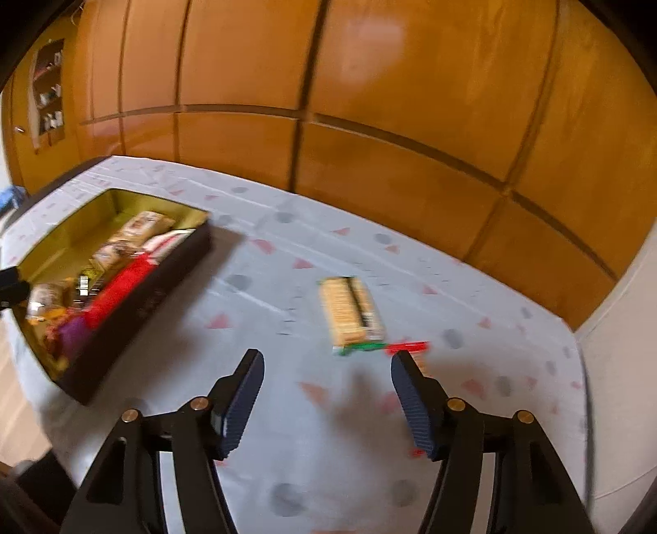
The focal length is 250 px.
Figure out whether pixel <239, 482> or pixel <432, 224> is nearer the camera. pixel <239, 482>
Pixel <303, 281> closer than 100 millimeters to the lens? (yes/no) no
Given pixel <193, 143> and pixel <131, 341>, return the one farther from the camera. pixel <193, 143>
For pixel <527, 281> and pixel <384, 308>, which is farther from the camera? pixel <527, 281>
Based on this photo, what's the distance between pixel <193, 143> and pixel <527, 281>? approx. 843 millimeters
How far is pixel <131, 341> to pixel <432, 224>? approx. 493 millimeters
